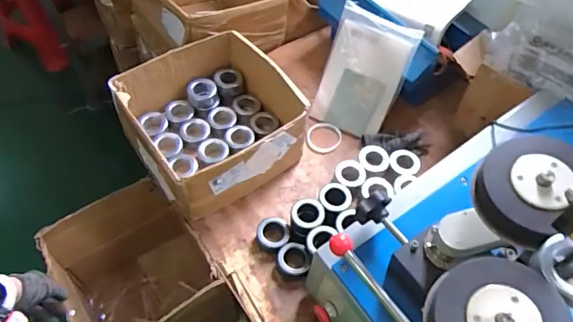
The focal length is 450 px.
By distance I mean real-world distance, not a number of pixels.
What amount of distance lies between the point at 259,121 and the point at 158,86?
0.247 m

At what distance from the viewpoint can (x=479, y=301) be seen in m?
0.465

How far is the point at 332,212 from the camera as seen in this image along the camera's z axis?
2.981 ft

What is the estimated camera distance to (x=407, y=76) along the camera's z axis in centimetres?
103.5

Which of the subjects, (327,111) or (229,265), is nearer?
(229,265)

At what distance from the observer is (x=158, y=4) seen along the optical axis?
105.9 cm

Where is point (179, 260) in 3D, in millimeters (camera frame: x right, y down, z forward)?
(-288, 268, 1209)

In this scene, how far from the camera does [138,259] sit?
3.947 feet

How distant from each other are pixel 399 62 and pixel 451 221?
506mm

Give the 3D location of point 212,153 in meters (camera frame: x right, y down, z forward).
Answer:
(-0.165, -0.016, 1.011)

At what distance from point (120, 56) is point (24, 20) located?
0.820 meters

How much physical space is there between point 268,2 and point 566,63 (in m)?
0.668

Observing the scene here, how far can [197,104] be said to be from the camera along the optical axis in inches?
42.34

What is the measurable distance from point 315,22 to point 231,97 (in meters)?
0.378

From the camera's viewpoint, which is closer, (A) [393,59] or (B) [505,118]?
(B) [505,118]

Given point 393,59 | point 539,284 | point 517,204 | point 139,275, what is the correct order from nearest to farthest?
point 539,284 → point 517,204 → point 393,59 → point 139,275

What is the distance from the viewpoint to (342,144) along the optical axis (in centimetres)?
109.2

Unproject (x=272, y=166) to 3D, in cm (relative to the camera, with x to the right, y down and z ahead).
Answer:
(-3.1, 1.1, 100.7)

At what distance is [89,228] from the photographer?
3.272ft

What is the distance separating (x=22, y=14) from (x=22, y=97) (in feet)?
1.196

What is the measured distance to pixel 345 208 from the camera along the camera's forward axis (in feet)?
3.003

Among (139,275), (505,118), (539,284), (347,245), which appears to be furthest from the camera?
(139,275)

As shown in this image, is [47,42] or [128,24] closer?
[128,24]
